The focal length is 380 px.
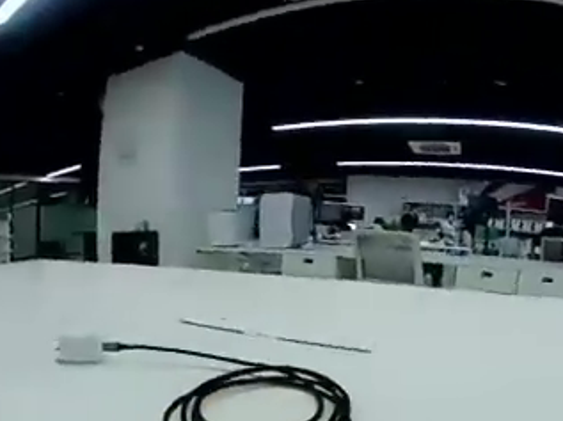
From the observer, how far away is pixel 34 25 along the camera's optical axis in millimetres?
2536

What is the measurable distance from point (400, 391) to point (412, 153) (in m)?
5.46

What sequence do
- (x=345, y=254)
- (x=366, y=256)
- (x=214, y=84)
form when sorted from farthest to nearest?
(x=214, y=84)
(x=345, y=254)
(x=366, y=256)

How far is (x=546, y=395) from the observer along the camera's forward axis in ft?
0.92

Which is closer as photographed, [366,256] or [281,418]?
[281,418]

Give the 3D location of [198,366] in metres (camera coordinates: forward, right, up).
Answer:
(0.385, -0.094, -0.172)

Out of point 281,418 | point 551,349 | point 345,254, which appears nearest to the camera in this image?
point 281,418

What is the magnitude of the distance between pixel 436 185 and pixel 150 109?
408.8cm

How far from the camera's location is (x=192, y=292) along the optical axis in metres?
0.89

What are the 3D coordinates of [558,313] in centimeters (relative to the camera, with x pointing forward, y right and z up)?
(67.2, 64.3, -19.8)

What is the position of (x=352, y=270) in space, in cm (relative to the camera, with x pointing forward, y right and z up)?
(232.6, 45.1, -37.4)

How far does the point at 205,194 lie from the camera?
11.625 ft

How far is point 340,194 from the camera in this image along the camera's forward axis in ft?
18.71

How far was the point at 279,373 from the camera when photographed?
36.5cm

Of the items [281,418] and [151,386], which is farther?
[151,386]

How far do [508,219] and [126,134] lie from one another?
501.3 centimetres

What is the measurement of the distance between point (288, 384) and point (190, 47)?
3652 mm

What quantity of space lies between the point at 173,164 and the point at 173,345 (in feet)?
9.52

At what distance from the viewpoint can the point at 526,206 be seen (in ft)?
15.96

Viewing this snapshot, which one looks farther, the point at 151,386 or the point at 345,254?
the point at 345,254

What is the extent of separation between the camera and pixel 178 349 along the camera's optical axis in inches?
17.45

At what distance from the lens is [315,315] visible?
654 millimetres

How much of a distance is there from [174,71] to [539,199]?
17.069ft
